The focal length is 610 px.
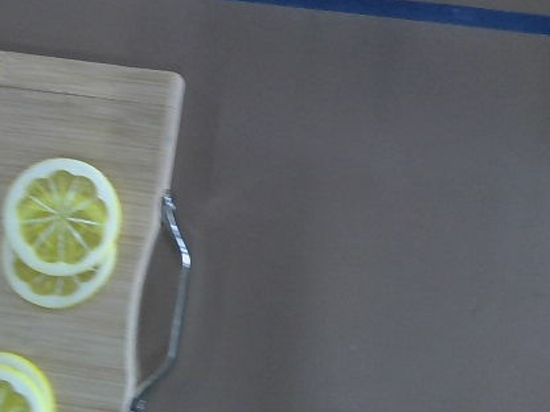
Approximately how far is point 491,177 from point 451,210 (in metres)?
0.027

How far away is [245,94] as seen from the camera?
323 mm

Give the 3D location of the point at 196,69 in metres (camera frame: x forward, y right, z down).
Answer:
(0.323, -0.042, -0.073)

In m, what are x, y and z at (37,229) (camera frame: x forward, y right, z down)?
(0.302, -0.119, 0.012)

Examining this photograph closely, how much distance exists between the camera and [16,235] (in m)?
0.302

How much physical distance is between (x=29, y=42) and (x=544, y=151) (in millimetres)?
279

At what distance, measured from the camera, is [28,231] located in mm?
302

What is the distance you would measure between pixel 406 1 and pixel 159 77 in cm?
13.5

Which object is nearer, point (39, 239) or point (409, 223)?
point (39, 239)

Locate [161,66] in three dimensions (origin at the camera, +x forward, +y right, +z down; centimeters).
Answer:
(32.3, -6.1, -7.5)

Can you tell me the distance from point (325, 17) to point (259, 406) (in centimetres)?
20.8

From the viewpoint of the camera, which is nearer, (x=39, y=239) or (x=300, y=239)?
(x=39, y=239)

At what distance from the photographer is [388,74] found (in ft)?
1.055

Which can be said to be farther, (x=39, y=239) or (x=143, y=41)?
(x=143, y=41)

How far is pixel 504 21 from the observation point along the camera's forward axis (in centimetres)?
32.0

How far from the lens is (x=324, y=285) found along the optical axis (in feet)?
1.068

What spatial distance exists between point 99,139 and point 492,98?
0.670 ft

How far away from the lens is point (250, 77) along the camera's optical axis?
1.058 ft

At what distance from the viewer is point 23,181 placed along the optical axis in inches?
11.89

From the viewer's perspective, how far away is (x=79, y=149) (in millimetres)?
308

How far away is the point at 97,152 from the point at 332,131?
0.123 metres
